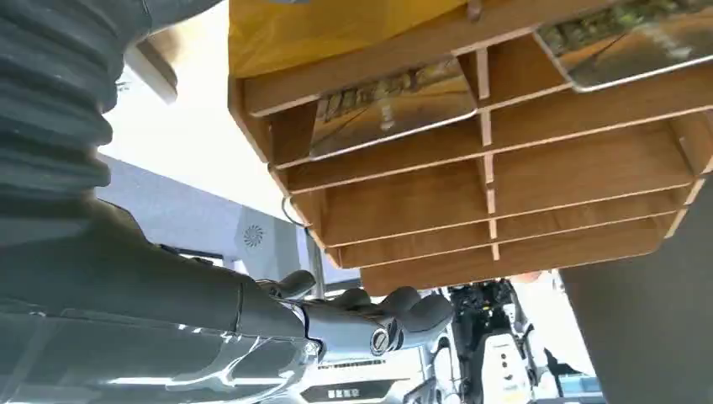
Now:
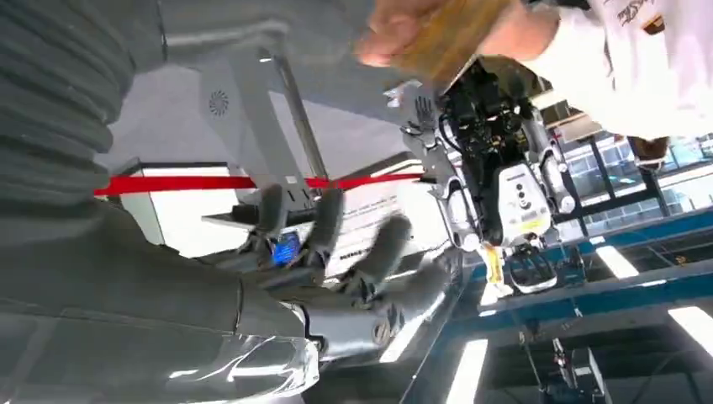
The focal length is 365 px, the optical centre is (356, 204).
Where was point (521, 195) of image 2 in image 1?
[504, 365]
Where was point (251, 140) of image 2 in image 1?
[275, 275]
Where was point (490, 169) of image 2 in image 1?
[477, 334]
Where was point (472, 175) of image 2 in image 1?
[460, 334]
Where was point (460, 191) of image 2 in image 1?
[448, 348]
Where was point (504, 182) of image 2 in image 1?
[490, 348]
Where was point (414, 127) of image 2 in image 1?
hidden
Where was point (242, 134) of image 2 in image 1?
[268, 267]
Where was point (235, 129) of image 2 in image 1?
[262, 261]
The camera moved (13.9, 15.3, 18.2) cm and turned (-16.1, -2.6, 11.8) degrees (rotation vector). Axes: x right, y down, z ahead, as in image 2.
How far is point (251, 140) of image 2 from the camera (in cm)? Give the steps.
Match in image 1: (275, 275)
Lens distortion: small
Without the rotation = (275, 275) rotated by (16.1, 2.6, -11.8) degrees = (299, 185)
Shift in x = 299 - 251 = 48 px
Pixels from centre = 299 - 356 = -57 px
Depth = (focal length · move right - pixels from centre · move ahead) / shift = (365 · 13.9 - (-57) · 18.2) / 48 = (5073.5 - (-1037.4)) / 48 = 6110.9 / 48 = 127.3 cm
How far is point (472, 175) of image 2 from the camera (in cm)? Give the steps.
Match in image 1: (460, 334)
Lens distortion: small
Without the rotation = (460, 334) rotated by (16.1, 2.6, -11.8) degrees = (486, 204)
Shift in y = 204 - 175 = 29 px
Pixels from centre = 204 - 204 = 0 px
Depth = (focal length · move down - pixels from centre · move ahead) / shift = (365 · 15.3 - 0 · 18.2) / 29 = (5584.5 - 0) / 29 = 5584.5 / 29 = 192.6 cm
